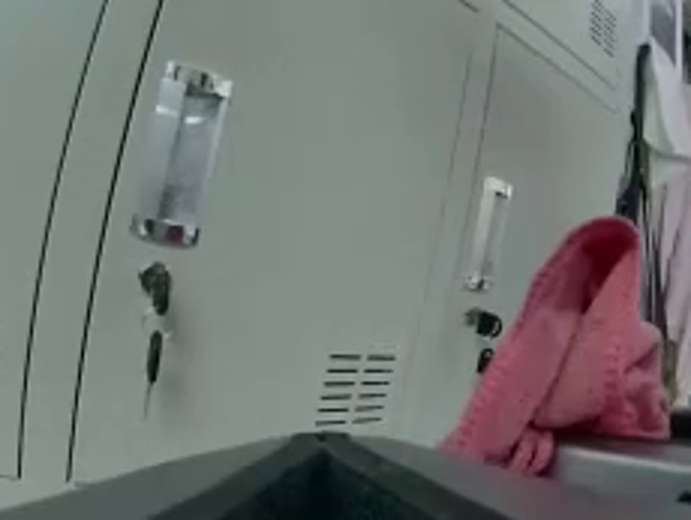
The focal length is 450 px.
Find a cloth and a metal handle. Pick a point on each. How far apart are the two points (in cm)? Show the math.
Cloth: pixel (581, 356), depth: about 12.6 cm
Metal handle: pixel (193, 100), depth: about 26.9 cm
Difference in the image plane: about 19.4 cm
Depth difference = 26.9 - 12.6 = 14.3 cm
Distance = sqrt(difference in the image plane^2 + depth difference^2) = sqrt(19.4^2 + 14.3^2) = 24.1 cm
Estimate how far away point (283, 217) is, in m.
0.306
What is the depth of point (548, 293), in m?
0.134
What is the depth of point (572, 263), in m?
0.134
